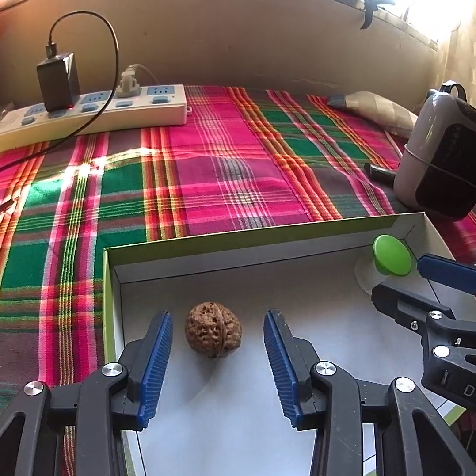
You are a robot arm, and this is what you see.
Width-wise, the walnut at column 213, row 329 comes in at 2.8 cm.
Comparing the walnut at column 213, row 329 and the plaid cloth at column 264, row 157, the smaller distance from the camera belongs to the walnut.
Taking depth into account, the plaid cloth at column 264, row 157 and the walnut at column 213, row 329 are 19.1 cm apart.
